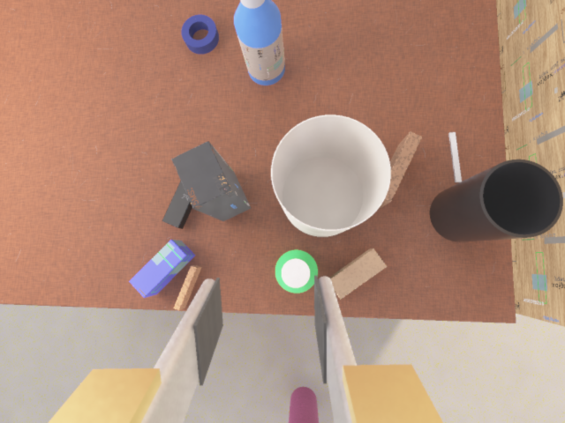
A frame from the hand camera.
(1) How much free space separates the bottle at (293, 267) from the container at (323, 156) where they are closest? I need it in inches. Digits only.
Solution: 1.0
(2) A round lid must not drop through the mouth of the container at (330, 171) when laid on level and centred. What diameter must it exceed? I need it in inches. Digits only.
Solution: 4.9
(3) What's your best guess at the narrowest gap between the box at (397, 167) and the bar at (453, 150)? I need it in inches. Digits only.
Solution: 2.4
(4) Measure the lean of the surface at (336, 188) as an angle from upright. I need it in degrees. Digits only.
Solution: 90
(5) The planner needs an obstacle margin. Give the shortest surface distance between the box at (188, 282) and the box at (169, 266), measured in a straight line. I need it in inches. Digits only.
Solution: 0.4
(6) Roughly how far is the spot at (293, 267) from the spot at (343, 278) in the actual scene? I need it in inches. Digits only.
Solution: 5.2
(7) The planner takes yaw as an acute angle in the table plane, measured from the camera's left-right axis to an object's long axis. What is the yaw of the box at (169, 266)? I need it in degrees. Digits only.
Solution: 45
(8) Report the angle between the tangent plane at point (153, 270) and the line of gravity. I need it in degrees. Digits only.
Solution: 90
